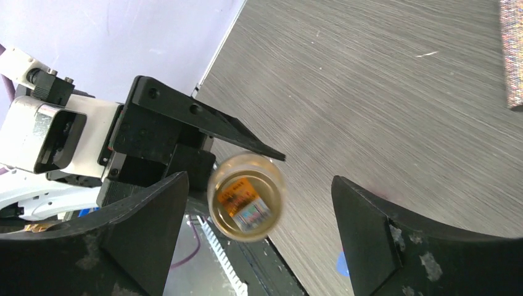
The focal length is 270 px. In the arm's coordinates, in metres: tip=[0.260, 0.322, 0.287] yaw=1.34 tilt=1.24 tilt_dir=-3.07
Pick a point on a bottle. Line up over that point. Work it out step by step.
Bottle: pixel (245, 187)
Going straight down, the gripper lands at: (261, 179)
Error right in the picture ≈ -0.008 m
Error up in the picture ≈ -0.004 m
Picture right, in the arm's axes = (cos(yaw), sin(yaw)) = (cos(1.34), sin(1.34)) = (0.229, 0.973)
Picture up, in the arm's axes = (-sin(yaw), cos(yaw)) = (-0.973, 0.229)
Move = error right × picture right + error up × picture up = -0.008 × (0.229, 0.973) + (-0.004) × (-0.973, 0.229) = (0.002, -0.009) m
Target = tip + move = (0.260, 0.322) + (0.002, -0.009) = (0.262, 0.313) m
Distance to move = √(0.002² + (-0.009)²) = 0.009 m
Lined up before the move (within 0.02 m)? 0.009 < 0.02, so yes
